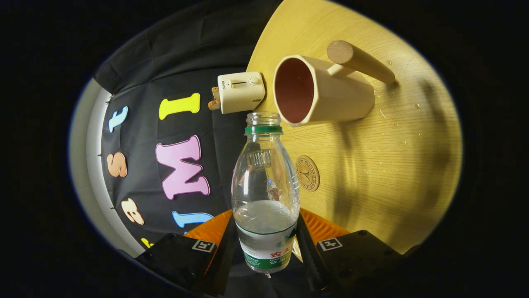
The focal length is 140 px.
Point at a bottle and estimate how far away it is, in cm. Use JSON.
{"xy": [265, 195], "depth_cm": 9.9}
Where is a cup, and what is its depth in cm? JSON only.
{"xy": [322, 89], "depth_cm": 8.3}
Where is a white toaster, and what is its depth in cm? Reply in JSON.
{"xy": [241, 91], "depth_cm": 38.7}
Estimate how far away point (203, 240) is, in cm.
6.9
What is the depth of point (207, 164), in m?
0.653
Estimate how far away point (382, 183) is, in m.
0.126
